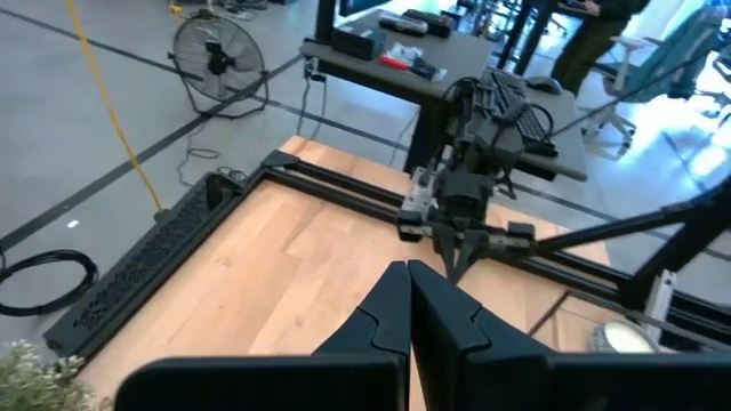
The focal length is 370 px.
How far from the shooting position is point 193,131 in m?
2.31

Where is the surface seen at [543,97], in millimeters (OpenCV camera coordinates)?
(562, -359, 1181)

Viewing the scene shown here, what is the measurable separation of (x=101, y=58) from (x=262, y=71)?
1.38 meters

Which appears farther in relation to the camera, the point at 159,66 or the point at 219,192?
the point at 159,66

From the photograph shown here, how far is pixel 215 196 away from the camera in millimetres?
692

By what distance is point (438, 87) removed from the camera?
0.92m

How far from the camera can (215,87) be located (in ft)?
8.11

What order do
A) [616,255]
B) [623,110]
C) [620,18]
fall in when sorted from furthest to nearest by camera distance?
1. [623,110]
2. [620,18]
3. [616,255]

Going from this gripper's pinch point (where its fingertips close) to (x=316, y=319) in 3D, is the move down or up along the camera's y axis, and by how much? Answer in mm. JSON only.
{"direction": "down", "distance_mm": 142}

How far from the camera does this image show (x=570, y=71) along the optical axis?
3063 mm

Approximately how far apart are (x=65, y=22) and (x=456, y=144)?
3.94 metres

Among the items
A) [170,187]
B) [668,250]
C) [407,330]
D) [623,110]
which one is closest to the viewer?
[407,330]

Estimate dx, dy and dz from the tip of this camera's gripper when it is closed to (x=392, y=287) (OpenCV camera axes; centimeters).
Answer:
(-0.4, -0.1, -2.3)

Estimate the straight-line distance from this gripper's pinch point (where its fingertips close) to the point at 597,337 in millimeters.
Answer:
382

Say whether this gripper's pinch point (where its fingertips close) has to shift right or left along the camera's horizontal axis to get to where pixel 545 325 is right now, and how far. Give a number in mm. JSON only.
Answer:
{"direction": "right", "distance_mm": 202}

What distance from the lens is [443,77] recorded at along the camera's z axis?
979 mm

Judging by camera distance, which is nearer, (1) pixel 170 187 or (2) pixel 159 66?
(1) pixel 170 187

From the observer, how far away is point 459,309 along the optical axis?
73 millimetres

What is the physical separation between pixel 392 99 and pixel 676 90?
235.7 centimetres

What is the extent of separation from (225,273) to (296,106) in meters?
2.43

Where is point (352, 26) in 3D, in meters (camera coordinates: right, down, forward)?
(-0.042, -0.486, 0.980)

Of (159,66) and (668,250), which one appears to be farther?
(159,66)

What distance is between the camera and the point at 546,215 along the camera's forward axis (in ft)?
7.65

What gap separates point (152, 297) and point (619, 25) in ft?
11.62

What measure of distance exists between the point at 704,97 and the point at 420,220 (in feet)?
16.58

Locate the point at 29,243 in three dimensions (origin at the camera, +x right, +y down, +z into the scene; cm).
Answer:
(-138.2, 14.1, 149.1)

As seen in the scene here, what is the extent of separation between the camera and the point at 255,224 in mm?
654
